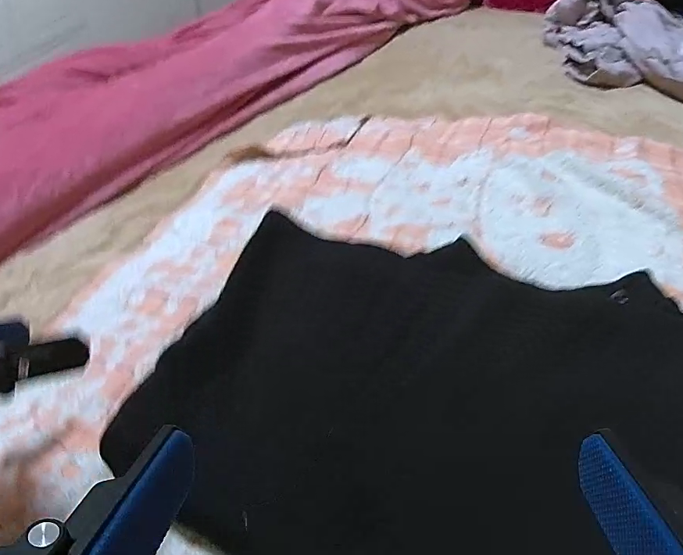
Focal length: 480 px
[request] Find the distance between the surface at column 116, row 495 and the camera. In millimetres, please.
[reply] It's about 78 mm away.
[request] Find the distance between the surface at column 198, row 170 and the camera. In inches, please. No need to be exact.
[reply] Estimated at 24 in.
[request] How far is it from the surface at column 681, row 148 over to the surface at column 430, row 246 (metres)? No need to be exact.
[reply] Around 0.37 m.
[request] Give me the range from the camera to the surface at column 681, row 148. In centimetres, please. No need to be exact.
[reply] Close to 46 cm.
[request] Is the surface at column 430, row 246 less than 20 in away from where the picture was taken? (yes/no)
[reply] yes
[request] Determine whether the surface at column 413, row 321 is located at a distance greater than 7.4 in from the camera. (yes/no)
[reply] yes
